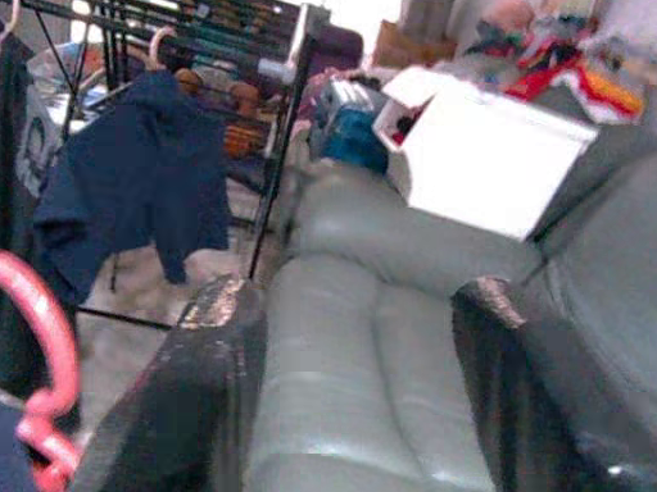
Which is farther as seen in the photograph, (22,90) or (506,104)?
(506,104)

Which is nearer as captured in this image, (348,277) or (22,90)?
(22,90)

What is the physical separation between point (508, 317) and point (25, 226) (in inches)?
35.02

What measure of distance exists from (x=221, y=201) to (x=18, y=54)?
1.294 feet

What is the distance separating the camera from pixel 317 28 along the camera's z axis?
0.97 metres

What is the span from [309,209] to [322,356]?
1.226ft

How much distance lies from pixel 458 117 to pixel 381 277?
1.217ft

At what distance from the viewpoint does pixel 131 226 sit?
33.26 inches

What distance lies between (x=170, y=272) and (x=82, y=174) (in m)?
0.26

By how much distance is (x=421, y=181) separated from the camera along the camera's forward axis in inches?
45.15

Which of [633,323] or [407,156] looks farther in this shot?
[407,156]

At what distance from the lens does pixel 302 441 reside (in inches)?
27.05

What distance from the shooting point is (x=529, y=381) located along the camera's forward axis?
0.07 metres

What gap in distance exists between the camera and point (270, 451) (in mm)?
681

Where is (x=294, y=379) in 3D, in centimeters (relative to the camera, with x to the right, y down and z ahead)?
(-5.2, 20.6, 79.1)

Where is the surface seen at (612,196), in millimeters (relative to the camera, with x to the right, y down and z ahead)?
(549, -95, 1012)

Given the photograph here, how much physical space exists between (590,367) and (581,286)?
97.7 cm

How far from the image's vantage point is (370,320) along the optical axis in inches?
39.17

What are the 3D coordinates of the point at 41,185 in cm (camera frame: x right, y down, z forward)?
(-42.9, -9.1, 77.3)

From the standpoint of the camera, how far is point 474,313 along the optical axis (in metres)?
0.09

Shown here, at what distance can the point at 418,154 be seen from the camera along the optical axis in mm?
1116
